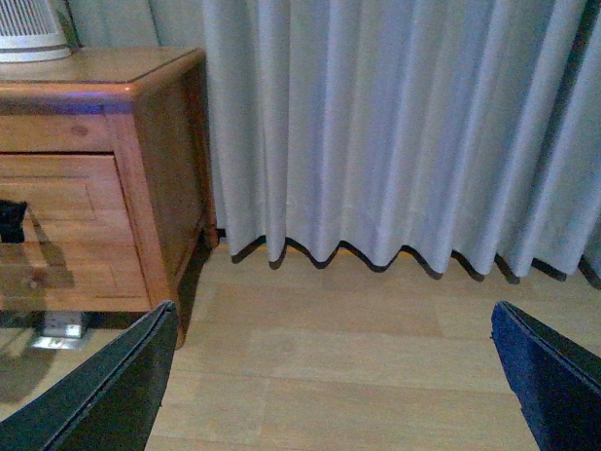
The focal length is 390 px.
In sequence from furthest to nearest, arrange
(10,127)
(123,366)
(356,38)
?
1. (356,38)
2. (10,127)
3. (123,366)

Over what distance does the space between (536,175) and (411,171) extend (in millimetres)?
269

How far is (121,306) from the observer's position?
0.666 meters

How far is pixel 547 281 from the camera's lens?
3.153 feet

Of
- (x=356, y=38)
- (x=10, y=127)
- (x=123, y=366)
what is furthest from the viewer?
(x=356, y=38)

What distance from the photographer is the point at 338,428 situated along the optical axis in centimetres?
63.4

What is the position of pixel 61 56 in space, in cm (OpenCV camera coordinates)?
(-42.8, -30.2, 69.0)

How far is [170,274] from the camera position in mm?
657

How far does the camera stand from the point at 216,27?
702 mm

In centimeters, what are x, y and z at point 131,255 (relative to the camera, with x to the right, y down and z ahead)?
(-27.0, 4.8, 61.7)

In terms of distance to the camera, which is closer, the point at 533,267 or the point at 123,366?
the point at 123,366

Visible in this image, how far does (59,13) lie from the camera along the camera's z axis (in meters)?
0.756

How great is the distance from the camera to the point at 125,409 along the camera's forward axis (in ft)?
0.250

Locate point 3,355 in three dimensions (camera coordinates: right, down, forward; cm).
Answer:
(-58.1, 25.3, 74.9)

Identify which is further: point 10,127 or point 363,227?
point 363,227

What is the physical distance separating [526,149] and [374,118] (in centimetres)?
30.7

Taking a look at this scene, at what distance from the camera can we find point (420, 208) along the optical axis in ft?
3.087

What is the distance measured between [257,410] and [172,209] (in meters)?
0.375

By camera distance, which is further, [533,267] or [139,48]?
[533,267]

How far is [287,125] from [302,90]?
77mm

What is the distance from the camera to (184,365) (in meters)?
0.734

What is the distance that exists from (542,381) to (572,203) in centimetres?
99.2

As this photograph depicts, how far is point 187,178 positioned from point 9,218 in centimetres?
29.5
